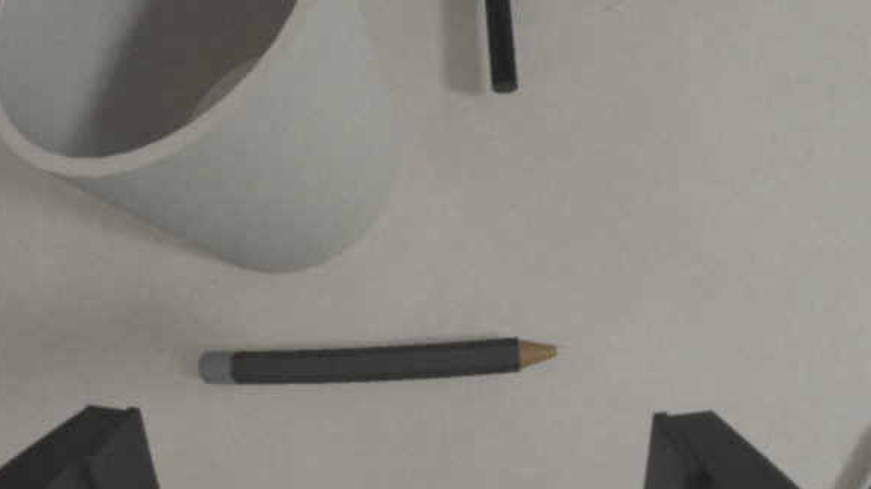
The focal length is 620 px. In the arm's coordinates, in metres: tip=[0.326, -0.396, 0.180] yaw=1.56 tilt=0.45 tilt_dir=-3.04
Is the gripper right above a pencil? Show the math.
Pencil: at (374, 362)
Going straight down, the gripper lands at: (437, 421)
Error right in the image ≈ -0.016 m
Error up in the image ≈ 0.016 m
Image right, in the arm's axes = (cos(yaw), sin(yaw)) = (cos(1.56), sin(1.56)) = (0.011, 1.000)
Image up, in the arm's axes = (-sin(yaw), cos(yaw)) = (-1.000, 0.011)
Move = error right × image right + error up × image up = -0.016 × (0.011, 1.000) + 0.016 × (-1.000, 0.011) = (-0.016, -0.016) m
New position = tip + move = (0.326, -0.396) + (-0.016, -0.016) = (0.310, -0.412) m
Length of the move = √((-0.016)² + (-0.016)²) = 0.023 m
Lined up (within 0.02 m)? 0.023 ≥ 0.02, so no
